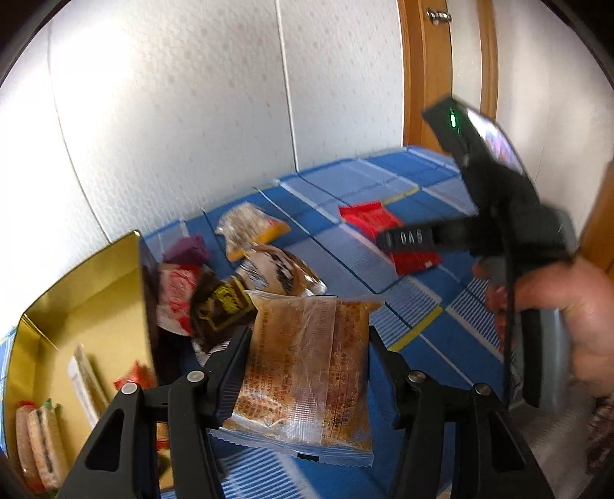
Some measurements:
At what distance from the camera does the surface at (314, 311) appear?
11 centimetres
For this image, determine the depth of the blue checked cloth @ (422, 307).
18 centimetres
Find the depth of the surface at (469, 187).
10 centimetres
